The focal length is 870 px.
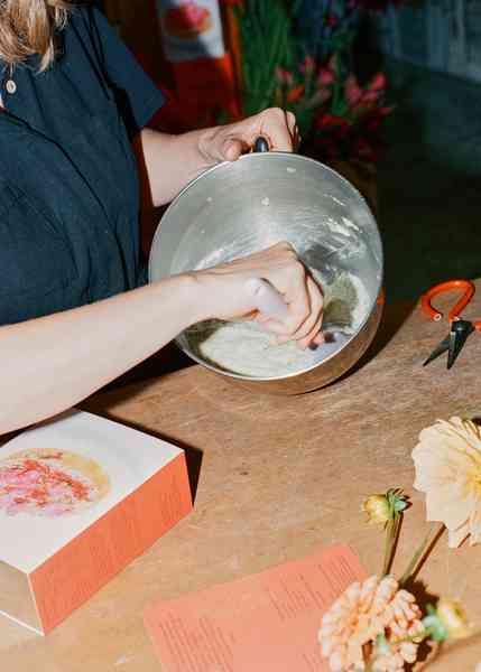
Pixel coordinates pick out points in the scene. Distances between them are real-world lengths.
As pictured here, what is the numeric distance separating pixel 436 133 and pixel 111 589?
14.3 ft

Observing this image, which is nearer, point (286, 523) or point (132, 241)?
point (286, 523)

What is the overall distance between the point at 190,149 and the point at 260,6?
126cm

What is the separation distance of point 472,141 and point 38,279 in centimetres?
391

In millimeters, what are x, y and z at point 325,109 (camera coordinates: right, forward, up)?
(254, 2600, 678)

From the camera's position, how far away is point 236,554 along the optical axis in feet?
2.78

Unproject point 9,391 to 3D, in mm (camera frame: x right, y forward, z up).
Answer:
(-218, 823, -52)

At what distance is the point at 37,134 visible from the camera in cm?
109

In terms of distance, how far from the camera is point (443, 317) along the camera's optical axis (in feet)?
3.89

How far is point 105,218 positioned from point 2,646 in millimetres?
582

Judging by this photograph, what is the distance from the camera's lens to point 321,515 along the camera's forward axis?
2.90 ft

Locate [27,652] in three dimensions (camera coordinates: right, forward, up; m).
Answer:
(-0.19, 0.77, -0.28)

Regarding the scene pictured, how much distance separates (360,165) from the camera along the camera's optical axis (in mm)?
2537

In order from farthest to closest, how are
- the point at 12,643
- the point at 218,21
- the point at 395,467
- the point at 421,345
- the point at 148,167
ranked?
the point at 218,21
the point at 148,167
the point at 421,345
the point at 395,467
the point at 12,643

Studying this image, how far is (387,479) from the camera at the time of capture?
3.02 feet

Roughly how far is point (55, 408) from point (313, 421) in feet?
1.02

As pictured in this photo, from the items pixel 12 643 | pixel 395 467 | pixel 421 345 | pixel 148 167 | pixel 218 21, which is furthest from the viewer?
pixel 218 21

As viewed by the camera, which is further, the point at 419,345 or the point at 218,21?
the point at 218,21

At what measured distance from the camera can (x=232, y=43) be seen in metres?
2.60

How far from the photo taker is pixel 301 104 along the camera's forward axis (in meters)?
2.52

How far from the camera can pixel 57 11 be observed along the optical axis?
1176 mm

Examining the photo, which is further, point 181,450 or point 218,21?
point 218,21

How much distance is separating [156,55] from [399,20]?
150 inches
